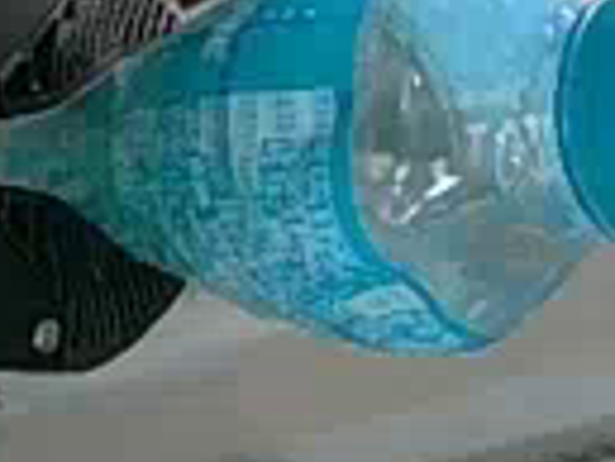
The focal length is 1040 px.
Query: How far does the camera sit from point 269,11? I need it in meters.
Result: 0.128
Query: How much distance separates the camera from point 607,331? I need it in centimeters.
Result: 30.9
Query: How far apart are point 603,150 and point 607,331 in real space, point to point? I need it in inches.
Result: 8.4
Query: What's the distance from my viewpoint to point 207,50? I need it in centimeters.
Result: 13.4
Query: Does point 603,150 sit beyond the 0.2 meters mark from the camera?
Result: no
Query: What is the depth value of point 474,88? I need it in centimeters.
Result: 11.5
